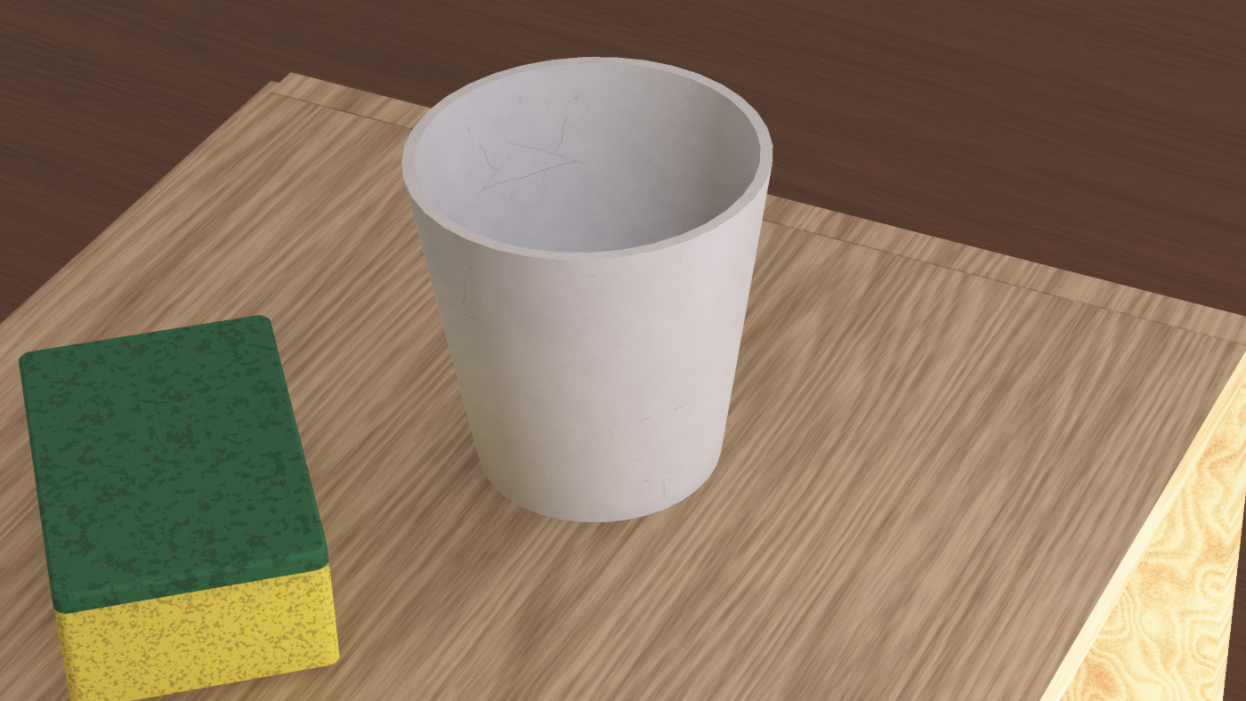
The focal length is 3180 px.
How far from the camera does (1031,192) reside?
6.772ft

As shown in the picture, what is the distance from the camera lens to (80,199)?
2091 millimetres

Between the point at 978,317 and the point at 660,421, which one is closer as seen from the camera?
the point at 660,421

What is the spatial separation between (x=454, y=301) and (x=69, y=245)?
1318 mm

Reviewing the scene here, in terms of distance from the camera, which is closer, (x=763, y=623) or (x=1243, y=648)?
(x=763, y=623)

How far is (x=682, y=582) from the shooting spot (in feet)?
2.57

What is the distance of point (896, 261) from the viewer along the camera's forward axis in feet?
2.92

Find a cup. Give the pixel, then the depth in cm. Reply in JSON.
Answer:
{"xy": [595, 334], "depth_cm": 75.5}

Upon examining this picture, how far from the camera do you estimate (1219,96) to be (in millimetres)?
2151

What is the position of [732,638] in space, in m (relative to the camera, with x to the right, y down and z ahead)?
(0.026, 0.069, 0.766)

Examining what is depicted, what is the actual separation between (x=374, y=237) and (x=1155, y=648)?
10.12 inches

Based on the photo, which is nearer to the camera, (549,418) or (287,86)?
(549,418)

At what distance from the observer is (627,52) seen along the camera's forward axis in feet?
7.28

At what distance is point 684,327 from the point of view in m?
0.76

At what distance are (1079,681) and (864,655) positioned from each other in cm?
20.8

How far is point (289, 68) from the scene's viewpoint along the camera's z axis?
7.273 feet

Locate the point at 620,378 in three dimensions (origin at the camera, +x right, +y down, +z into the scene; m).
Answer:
(-0.001, 0.007, 0.766)

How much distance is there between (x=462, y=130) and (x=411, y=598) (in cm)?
11.8
